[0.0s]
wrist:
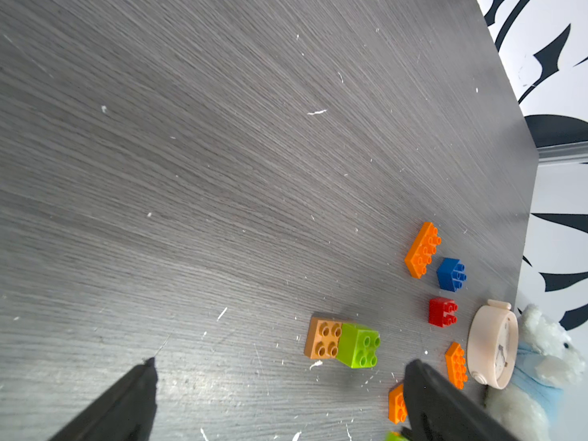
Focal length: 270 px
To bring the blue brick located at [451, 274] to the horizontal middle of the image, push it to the left.
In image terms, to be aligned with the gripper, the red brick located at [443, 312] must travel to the left.
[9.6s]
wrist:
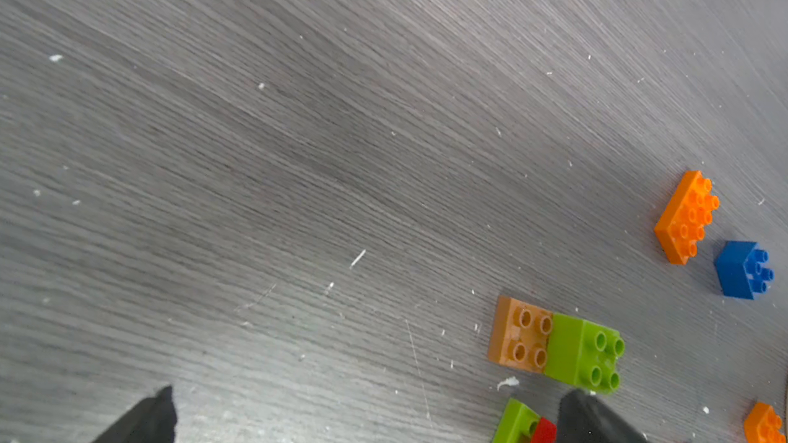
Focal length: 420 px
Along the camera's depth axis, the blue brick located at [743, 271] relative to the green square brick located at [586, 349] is farther.
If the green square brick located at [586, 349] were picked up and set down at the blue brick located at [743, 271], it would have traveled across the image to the right.
